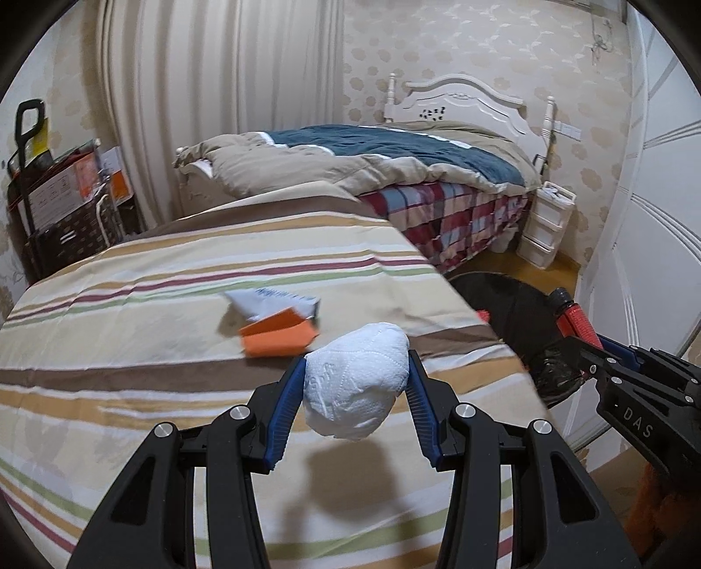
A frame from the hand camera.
What is the Euclidean distance between the spot at (257, 237) and the spot at (542, 307) in millimetres?
491 millimeters
Is it the case that the spot at (494, 156) is closer to the camera than the spot at (223, 375)? Return a boolean.
false
From where the camera sits, does the spot at (374, 444) lie nearer than the spot at (282, 353)? Return a boolean.
true
Out of the spot at (542, 307) and the spot at (257, 237), which one is the farther away?
the spot at (542, 307)
Give the 3D distance separating the spot at (374, 444) and the spot at (223, 375). Use millimetres.
122 millimeters
the depth at the spot at (554, 366) in millimetres?
335 millimeters
Now find how far the spot at (554, 366) is from the spot at (282, 353). Use millimetres.
412 millimeters
